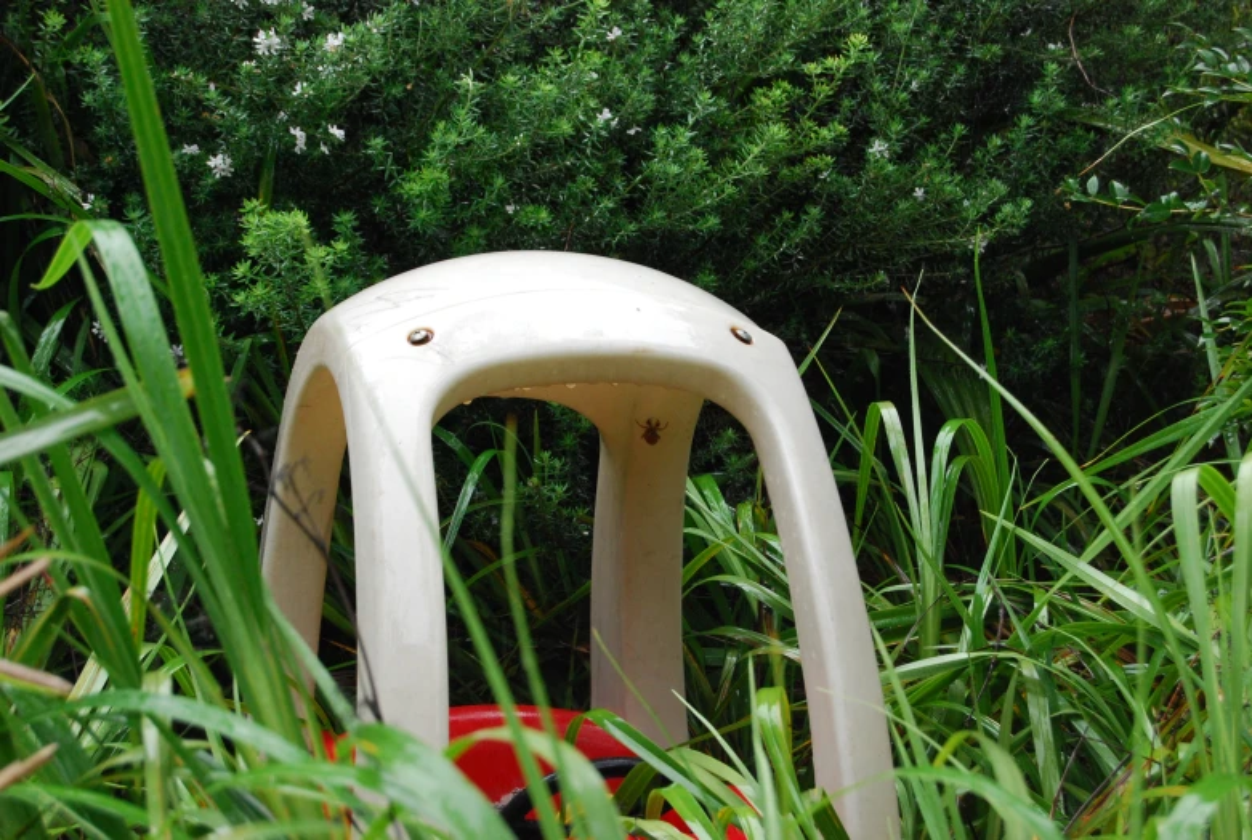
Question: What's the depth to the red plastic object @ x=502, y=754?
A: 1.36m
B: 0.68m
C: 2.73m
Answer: A

